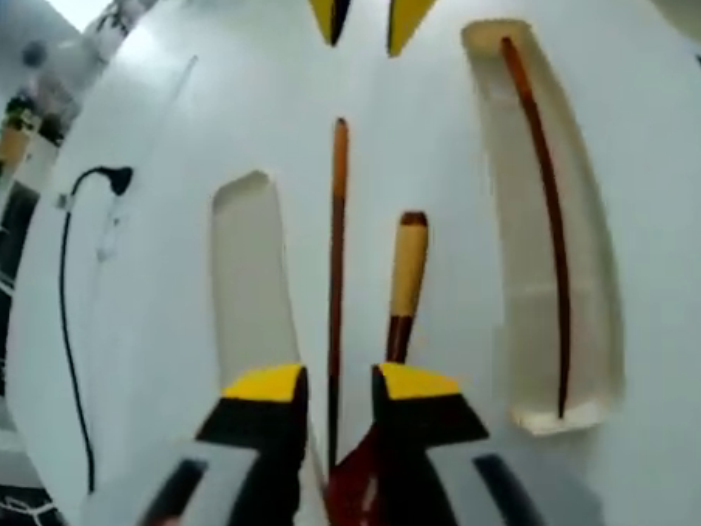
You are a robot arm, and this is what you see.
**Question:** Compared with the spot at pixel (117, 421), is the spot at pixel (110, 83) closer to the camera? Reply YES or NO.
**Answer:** NO

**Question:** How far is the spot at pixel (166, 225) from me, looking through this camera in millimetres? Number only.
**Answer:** 247

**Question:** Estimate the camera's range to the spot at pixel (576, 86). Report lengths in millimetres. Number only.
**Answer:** 148

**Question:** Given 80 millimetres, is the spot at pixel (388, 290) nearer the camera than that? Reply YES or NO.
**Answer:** NO

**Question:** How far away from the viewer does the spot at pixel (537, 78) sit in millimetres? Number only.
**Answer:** 158

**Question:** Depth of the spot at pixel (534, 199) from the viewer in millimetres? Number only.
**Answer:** 145

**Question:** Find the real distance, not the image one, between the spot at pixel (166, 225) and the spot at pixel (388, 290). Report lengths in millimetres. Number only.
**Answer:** 201

